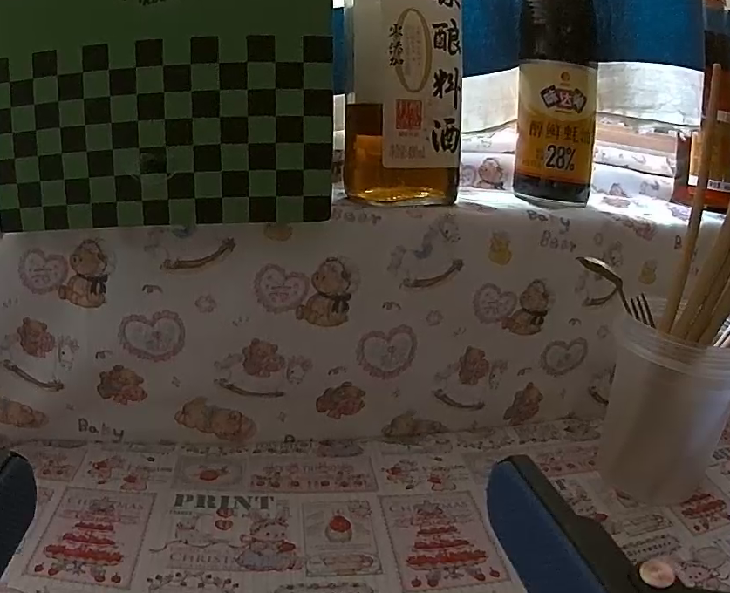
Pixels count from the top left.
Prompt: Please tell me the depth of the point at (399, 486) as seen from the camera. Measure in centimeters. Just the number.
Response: 29.5

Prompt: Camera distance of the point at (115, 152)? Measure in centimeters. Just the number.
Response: 23.0

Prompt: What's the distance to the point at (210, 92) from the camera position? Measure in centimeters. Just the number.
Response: 23.2

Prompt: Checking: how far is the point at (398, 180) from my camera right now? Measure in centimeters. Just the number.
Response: 30.7

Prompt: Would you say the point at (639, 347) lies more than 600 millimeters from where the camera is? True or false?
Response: false

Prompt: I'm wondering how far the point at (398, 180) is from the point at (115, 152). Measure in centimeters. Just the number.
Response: 15.8

